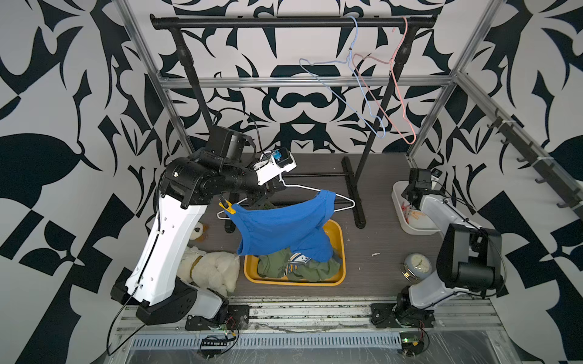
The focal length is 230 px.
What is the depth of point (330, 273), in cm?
77.9
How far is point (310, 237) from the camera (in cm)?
78.6
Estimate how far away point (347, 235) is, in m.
0.948
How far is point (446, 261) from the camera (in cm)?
48.6
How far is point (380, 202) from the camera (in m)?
1.033
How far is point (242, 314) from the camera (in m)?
0.751
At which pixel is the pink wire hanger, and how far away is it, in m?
(407, 121), 1.134 m
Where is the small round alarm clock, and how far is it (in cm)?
(416, 266), 81.9 cm
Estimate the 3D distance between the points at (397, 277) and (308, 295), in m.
0.334
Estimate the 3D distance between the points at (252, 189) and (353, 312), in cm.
58.5
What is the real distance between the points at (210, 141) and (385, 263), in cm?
77.5
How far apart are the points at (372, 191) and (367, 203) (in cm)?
6.7
